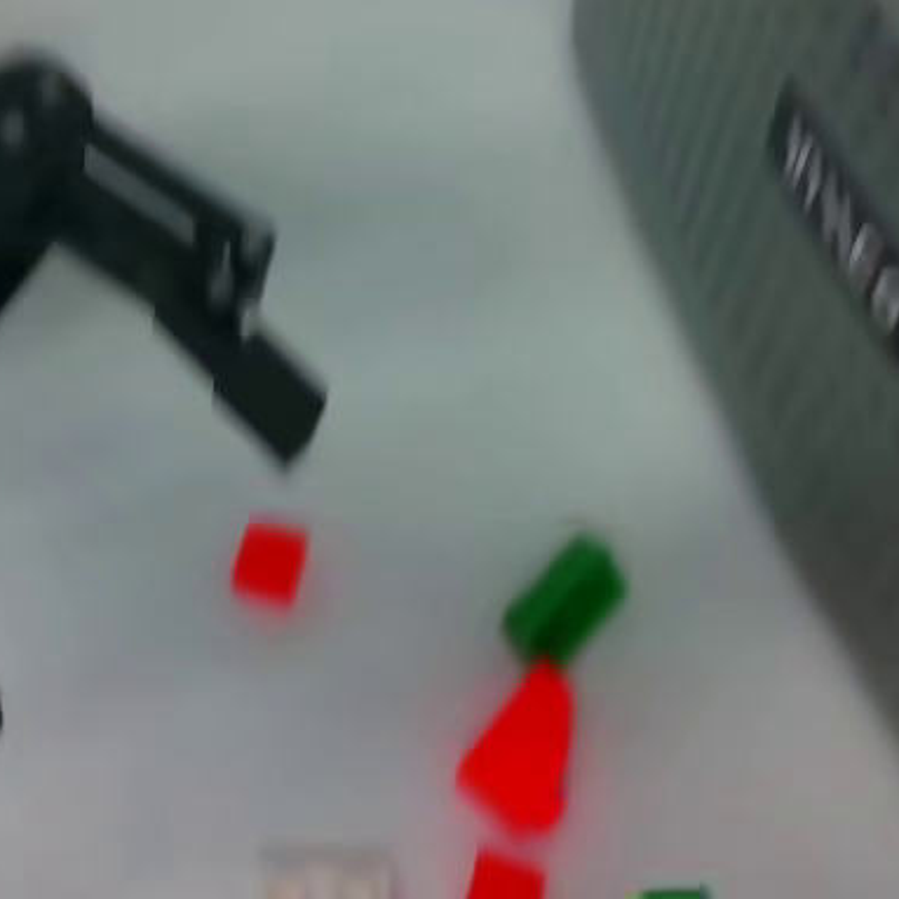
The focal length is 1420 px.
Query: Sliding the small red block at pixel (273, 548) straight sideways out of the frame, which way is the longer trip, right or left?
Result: right
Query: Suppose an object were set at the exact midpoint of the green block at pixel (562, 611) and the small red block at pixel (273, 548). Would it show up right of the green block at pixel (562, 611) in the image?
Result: no
